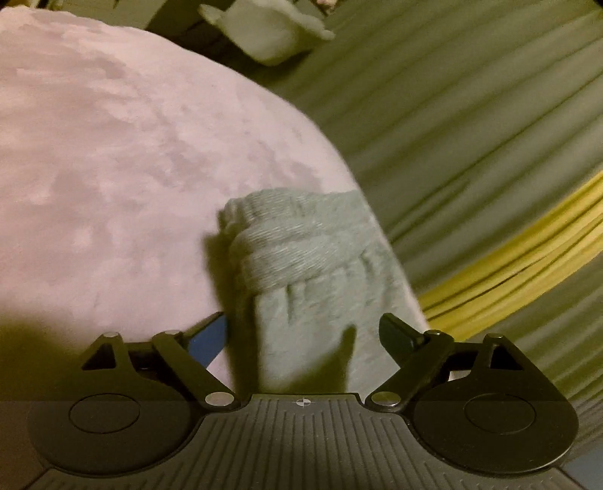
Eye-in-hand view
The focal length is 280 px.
Prompt: Which is the closer of the two, the spot at <407, 125> or the spot at <187, 107>?
Response: the spot at <187, 107>

Prompt: is the spot at <309, 134> more distant from the lens than the spot at <472, 246>
(Y/N)
Response: N

Prompt: Give me the depth of the spot at <255, 48>.
Response: 0.983 m

Prompt: Along the viewing direction, how far away is the spot at <370, 170>?
Response: 1.193 m

Prompt: How long would a straight line from the spot at <370, 170> to the spot at <472, 246> be?
Response: 0.560 m

Prompt: 0.89 m: is the spot at <479, 334> farther than that from the camera? (Y/N)
Response: Y

